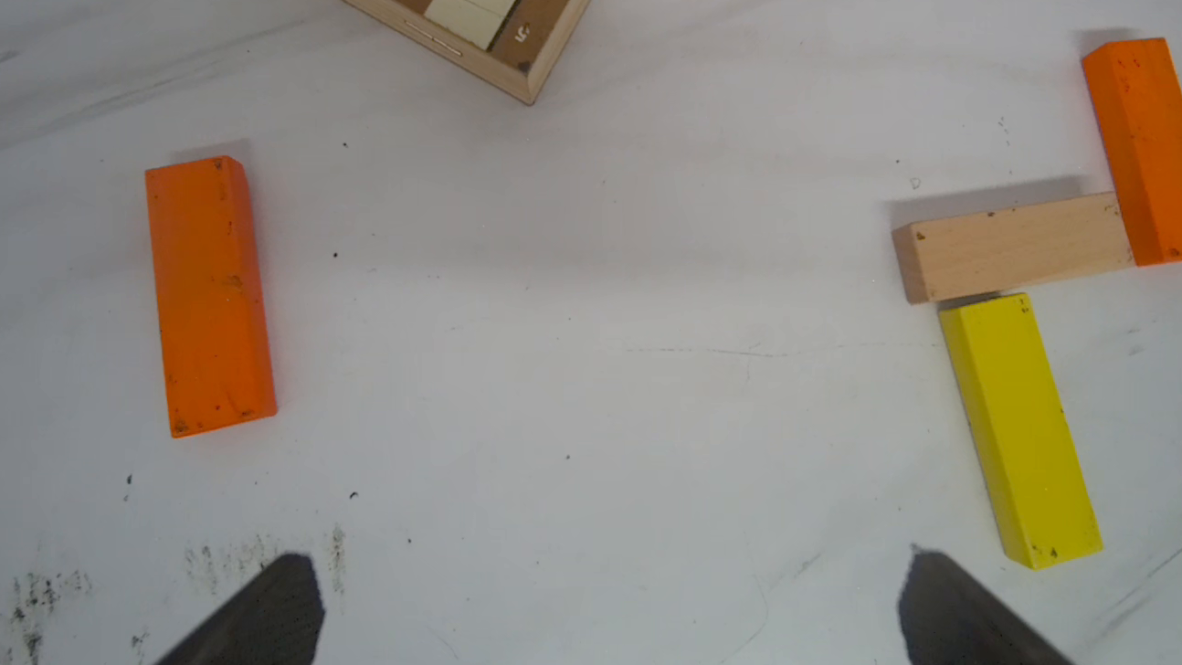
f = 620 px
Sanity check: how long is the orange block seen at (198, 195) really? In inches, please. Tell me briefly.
That's around 3.4 inches.
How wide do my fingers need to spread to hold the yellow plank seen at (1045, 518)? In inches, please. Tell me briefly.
Roughly 1.3 inches.
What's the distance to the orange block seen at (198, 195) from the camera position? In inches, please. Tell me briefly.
8.6 inches, roughly.
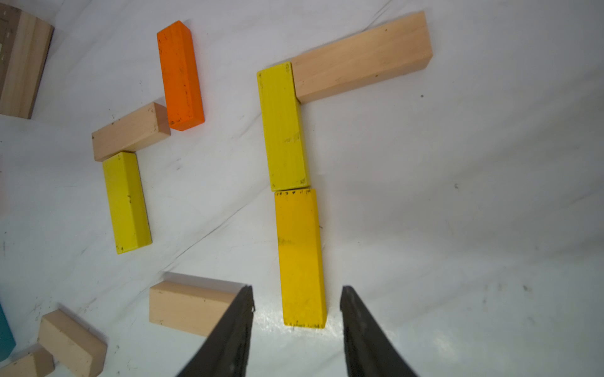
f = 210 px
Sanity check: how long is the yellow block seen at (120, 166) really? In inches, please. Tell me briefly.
That's around 3.5 inches.
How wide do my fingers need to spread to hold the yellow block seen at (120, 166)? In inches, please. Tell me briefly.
Roughly 1.3 inches.
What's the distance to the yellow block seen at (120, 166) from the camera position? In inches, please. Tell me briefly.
8.0 inches, roughly.
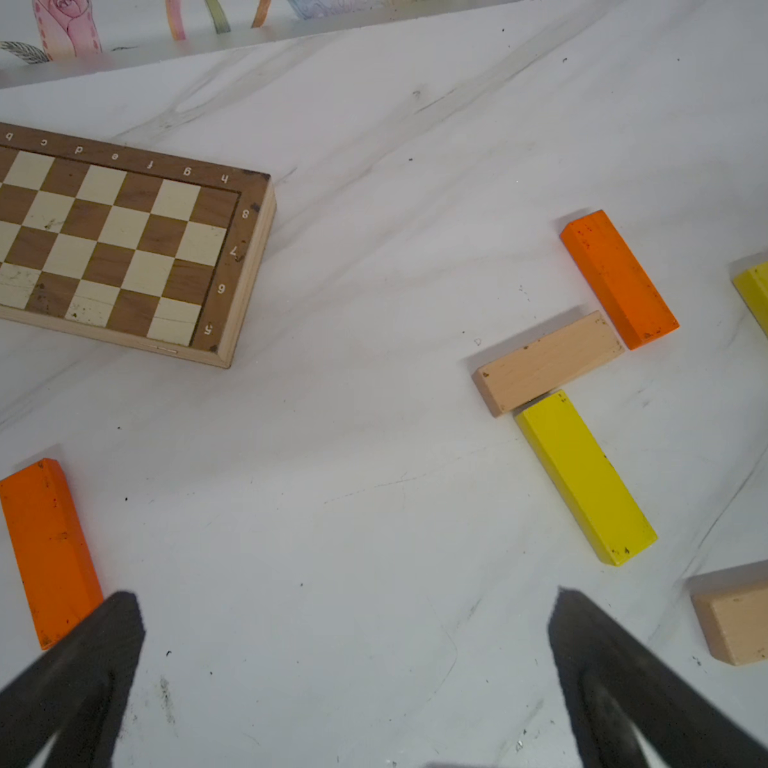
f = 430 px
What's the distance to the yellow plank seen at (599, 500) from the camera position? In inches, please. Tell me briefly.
9.4 inches, roughly.
